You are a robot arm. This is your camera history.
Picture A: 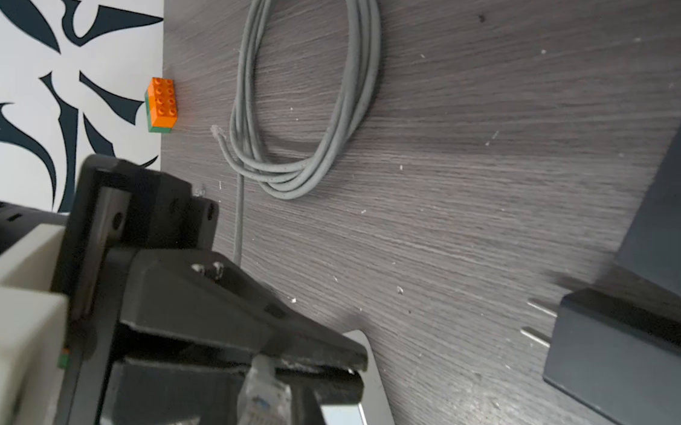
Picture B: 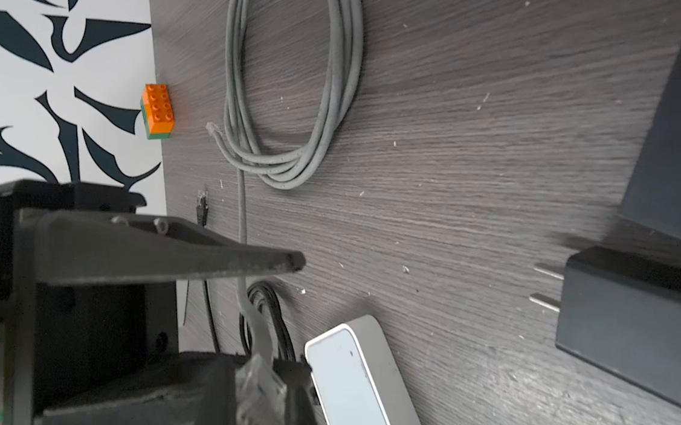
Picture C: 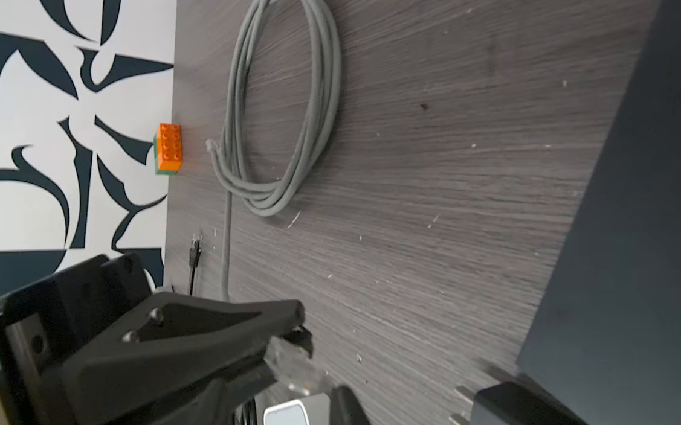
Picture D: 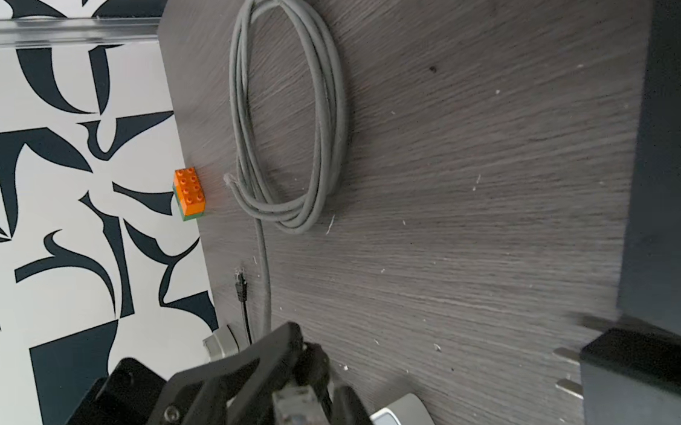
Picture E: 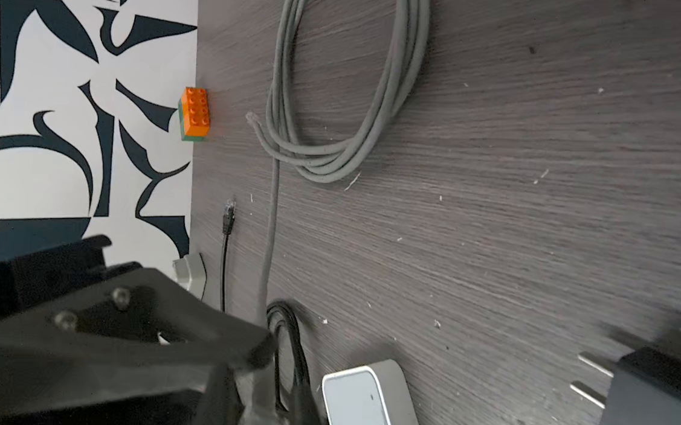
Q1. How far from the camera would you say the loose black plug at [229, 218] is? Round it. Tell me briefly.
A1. Close to 51cm.

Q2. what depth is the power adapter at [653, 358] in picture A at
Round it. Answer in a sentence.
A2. It's 15cm away.

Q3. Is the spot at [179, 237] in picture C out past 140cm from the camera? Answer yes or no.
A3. no

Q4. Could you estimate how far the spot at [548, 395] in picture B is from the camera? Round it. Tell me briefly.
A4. Estimated at 20cm.

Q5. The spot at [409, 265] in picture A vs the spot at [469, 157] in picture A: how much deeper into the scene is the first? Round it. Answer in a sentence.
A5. Depth difference is 3cm.

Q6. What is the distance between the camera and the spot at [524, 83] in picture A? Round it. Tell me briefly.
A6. Maybe 20cm.

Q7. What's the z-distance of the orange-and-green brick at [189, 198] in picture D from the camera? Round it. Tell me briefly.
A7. 60cm, roughly.

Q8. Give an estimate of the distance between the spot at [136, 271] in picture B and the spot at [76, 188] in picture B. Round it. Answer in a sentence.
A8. I'd say 6cm.

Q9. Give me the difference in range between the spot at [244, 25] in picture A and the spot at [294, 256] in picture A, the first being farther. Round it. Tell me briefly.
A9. About 5cm.

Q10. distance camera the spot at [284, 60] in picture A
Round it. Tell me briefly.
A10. About 35cm.

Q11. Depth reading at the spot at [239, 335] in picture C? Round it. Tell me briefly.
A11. Approximately 14cm.

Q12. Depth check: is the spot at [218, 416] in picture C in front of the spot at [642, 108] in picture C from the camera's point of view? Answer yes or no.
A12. yes

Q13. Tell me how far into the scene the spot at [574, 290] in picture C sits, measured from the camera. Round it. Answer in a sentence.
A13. The depth is 15cm.

